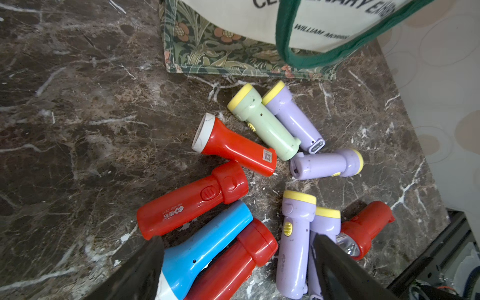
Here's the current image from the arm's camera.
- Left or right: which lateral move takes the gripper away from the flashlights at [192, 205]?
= right
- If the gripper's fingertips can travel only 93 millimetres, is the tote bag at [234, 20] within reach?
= no
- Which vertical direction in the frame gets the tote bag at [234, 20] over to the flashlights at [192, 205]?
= down
